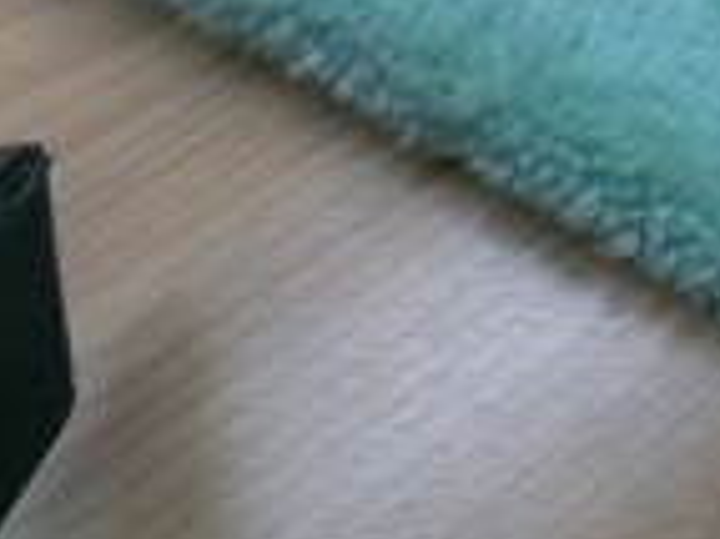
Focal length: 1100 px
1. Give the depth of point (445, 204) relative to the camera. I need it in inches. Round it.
4in
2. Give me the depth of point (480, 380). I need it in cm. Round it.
11cm
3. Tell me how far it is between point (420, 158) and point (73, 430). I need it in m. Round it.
0.04m
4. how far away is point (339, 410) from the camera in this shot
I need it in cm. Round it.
11cm
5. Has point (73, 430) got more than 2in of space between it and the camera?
yes
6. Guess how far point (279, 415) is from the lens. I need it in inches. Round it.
4in
